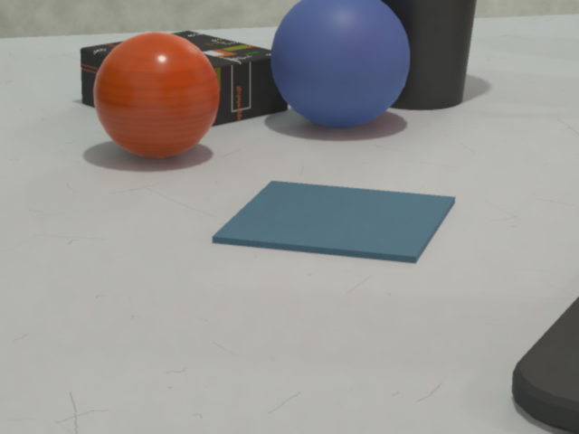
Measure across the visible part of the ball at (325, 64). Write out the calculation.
True size ≈ 6.6 cm
Endpoints: (270, 64), (409, 64)
Size in pixels = 409 − 270 = 139 px
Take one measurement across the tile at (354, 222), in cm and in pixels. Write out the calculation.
True size ≈ 8.1 cm
Endpoints: (237, 212), (437, 230)
Size in pixels = √((437 − 237)² + (230 − 212)²) = 201 px
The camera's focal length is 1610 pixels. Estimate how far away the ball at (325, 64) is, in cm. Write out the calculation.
Depth = focal length × true size / size in pixels = 1610 × 6.6 / 139 = 76.4 cm
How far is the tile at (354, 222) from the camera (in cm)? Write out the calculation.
Depth = focal length × true size / size in pixels = 1610 × 8.1 / 201 = 64.9 cm
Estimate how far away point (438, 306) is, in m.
0.55
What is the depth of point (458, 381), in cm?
49.3
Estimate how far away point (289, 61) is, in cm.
75.7
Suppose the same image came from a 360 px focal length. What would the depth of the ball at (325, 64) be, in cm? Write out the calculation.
Depth = focal length × true size / size in pixels = 360 × 6.6 / 139 = 17.1 cm
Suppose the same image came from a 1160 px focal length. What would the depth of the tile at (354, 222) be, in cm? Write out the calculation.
Depth = focal length × true size / size in pixels = 1160 × 8.1 / 201 = 46.7 cm
